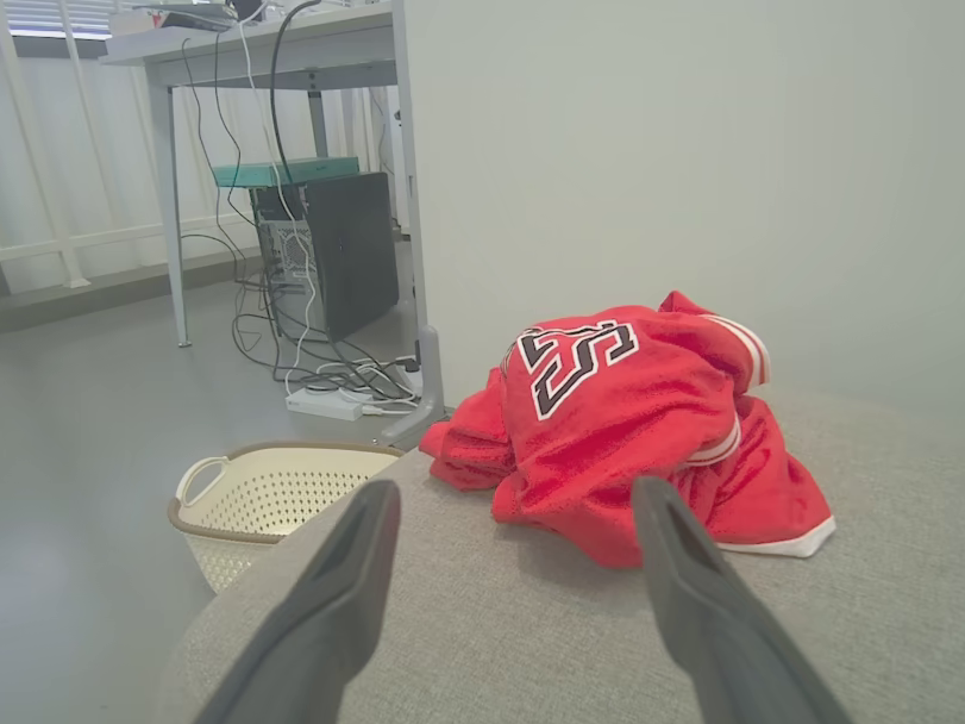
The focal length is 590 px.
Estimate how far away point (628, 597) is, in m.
0.286
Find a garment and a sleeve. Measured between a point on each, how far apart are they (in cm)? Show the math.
Garment: at (613, 403), depth ≈ 28.0 cm
Sleeve: at (464, 442), depth ≈ 35.3 cm
Gap across the image ≈ 8.0 cm
Depth gap = 35.3 − 28.0 = 7.3 cm
Straight-line distance = √(gap across the image² + depth gap²) = √(8.0² + 7.3²) = 10.8 cm
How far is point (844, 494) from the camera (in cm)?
34.5
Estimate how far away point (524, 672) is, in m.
0.256
